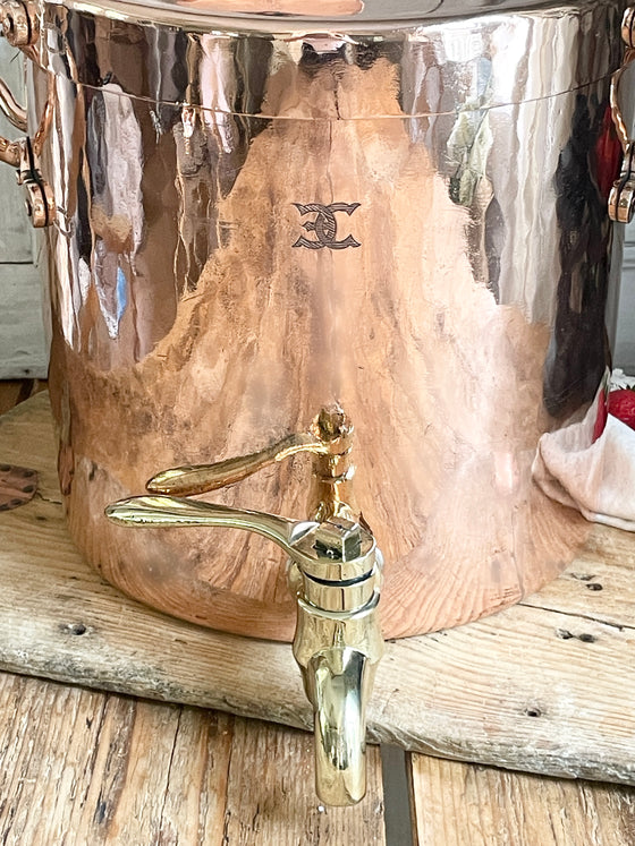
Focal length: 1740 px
What gripper opening do I need for the brass spout at (339, 673)? Roughly is fine.
=> Approximately 3 cm.
How far is the engraved monogram from me, looking through this camera? Roughly is fine.
=> 74 cm or so.
How far does the camera sit from the brass spout at (339, 673)? Roughly is fine.
=> Around 75 cm.
